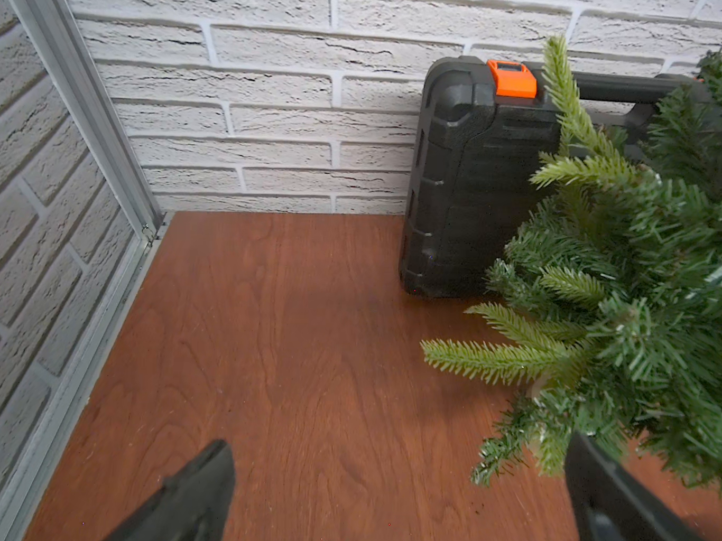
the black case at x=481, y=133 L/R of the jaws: Right.
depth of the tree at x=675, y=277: 211 mm.
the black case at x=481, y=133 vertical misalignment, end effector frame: Up: 29 mm.
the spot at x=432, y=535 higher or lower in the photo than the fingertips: Lower.
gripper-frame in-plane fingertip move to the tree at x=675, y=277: Right: 163 mm, down: 23 mm.
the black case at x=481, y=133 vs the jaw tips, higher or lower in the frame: Higher.
